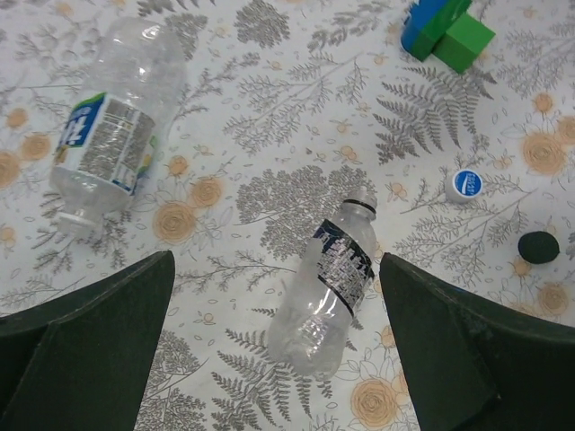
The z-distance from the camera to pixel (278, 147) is 345 mm.
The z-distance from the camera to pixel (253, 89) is 358 mm.
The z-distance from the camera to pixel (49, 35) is 371 mm.
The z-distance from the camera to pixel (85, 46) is 369 mm.
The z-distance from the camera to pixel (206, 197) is 334 mm.
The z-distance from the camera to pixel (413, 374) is 113 mm.
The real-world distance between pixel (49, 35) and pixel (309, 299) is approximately 386 mm.
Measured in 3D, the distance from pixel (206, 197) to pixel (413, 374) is 259 mm.
